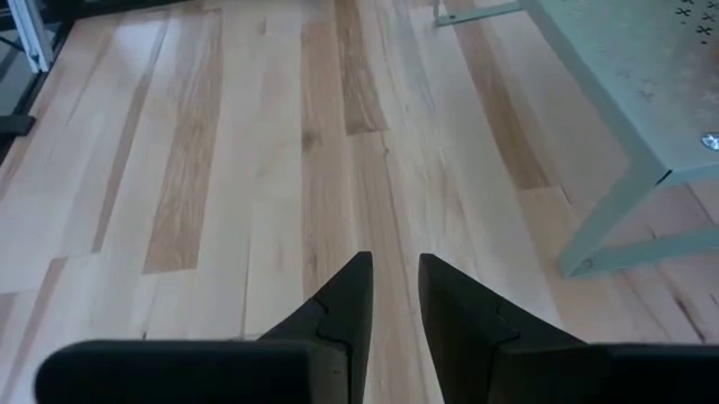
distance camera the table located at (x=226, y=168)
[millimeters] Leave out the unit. 344
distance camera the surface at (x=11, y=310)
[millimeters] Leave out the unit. 293
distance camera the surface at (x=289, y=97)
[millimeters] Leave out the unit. 384
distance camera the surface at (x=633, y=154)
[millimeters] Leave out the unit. 158
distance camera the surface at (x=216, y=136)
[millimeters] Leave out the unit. 366
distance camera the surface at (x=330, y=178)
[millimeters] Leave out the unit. 324
